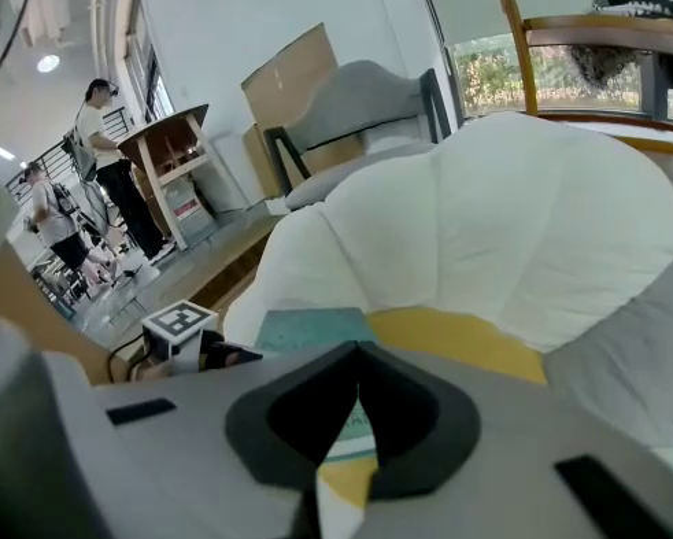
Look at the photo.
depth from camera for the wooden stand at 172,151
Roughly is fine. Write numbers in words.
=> one hundred forty-seven centimetres
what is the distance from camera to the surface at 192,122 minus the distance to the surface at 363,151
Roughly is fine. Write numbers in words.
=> fifteen centimetres
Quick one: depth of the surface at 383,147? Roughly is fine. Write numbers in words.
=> seventy-nine centimetres
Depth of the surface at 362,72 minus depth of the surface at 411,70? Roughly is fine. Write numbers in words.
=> nine centimetres
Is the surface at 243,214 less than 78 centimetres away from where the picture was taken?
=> no
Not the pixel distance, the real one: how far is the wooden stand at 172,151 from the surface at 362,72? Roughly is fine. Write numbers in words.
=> one hundred eighty-nine centimetres
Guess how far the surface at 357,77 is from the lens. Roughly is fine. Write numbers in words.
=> sixty-one centimetres
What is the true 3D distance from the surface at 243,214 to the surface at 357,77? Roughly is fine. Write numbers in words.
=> one hundred ten centimetres
